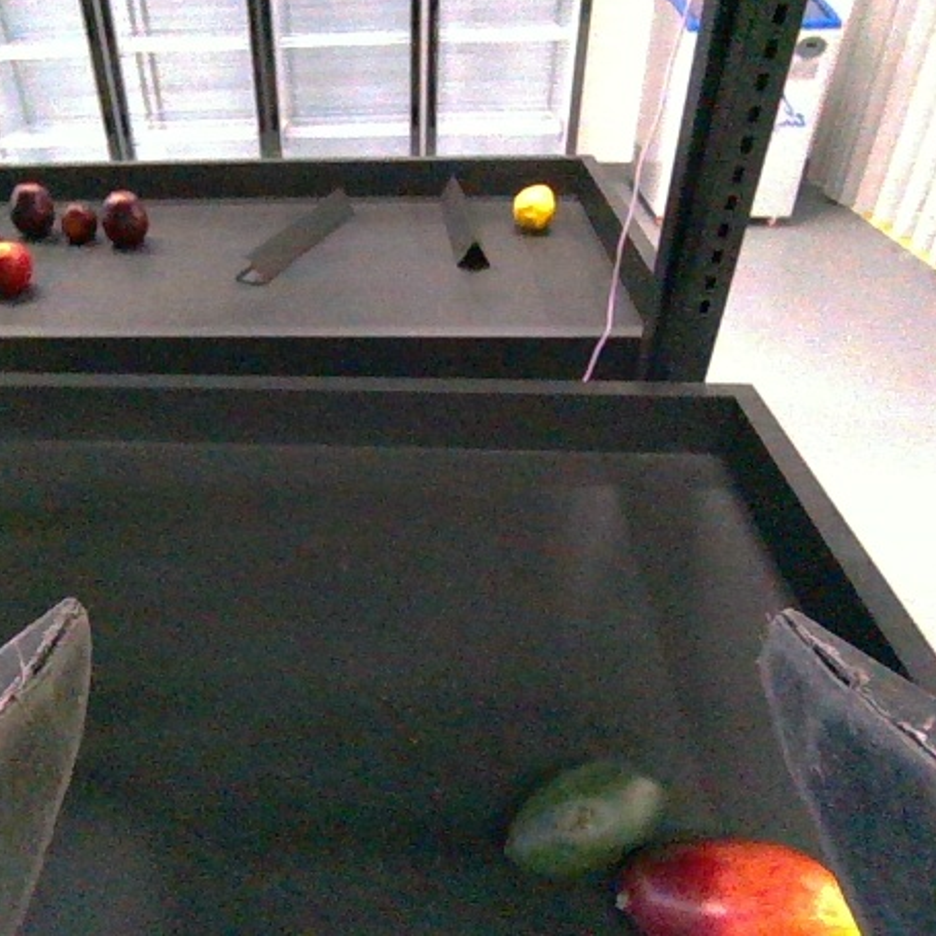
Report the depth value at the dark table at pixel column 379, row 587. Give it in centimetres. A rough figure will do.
68 centimetres

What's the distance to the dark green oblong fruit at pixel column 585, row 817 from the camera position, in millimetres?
459 millimetres

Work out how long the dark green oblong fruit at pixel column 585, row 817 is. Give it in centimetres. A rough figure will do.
9 centimetres

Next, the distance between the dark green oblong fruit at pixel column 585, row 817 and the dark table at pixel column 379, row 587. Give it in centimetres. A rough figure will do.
27 centimetres

